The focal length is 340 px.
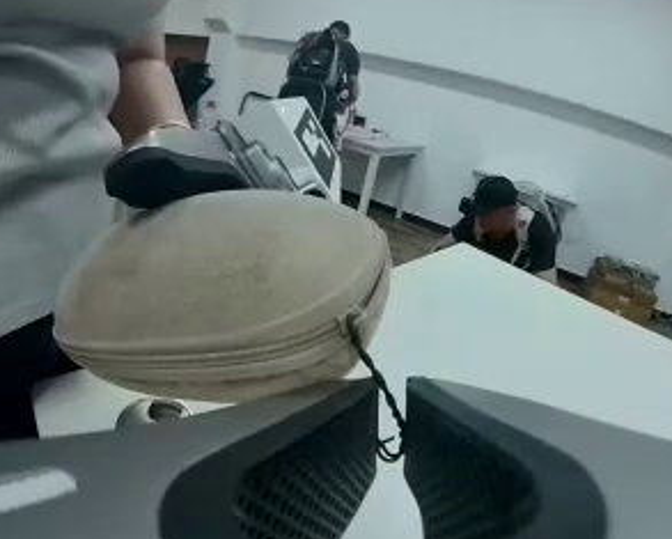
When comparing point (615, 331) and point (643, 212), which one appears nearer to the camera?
point (615, 331)

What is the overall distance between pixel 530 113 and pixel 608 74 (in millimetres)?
651

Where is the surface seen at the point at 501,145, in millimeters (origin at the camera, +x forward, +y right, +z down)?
(2350, 1260, -939)

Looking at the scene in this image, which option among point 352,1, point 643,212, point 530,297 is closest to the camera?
point 530,297

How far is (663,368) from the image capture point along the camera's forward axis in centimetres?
40.7

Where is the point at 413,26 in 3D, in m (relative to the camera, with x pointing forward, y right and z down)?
(2.348, 0.585, -1.973)

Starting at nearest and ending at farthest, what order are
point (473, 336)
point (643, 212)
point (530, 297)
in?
point (473, 336)
point (530, 297)
point (643, 212)

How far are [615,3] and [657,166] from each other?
1.243 meters

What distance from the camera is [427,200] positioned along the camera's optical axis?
283.7cm

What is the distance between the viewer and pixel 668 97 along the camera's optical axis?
5.047ft

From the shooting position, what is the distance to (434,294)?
0.534m

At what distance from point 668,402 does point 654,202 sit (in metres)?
2.475

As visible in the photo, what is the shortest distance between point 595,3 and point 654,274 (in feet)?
6.874

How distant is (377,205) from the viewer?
121.42 inches

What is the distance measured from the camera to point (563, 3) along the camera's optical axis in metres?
1.694

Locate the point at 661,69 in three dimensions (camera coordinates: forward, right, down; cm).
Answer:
(149.7, 222.4, -132.1)

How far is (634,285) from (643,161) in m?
0.916

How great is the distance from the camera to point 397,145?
7.941 ft

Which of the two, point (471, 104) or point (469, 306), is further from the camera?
point (471, 104)

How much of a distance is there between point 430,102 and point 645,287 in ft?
7.311

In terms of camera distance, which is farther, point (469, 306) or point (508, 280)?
point (508, 280)

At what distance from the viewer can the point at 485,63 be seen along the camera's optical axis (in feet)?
7.119

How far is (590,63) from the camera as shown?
1760mm
